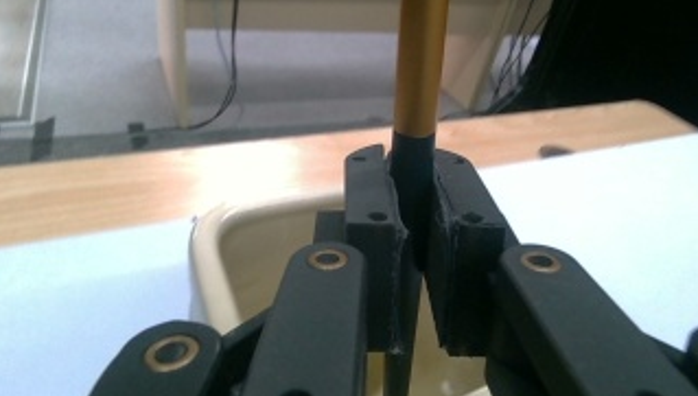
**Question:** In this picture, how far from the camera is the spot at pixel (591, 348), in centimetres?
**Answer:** ~5.5cm.

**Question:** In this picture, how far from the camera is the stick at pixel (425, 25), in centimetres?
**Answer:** ~8.3cm.

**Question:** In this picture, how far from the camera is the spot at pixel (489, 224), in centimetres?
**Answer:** ~7.9cm.

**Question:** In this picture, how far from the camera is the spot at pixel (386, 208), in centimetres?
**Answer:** ~8.5cm.

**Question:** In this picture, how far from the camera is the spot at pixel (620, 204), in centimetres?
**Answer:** ~37.4cm.

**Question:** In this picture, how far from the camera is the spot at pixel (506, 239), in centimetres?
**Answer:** ~8.1cm.

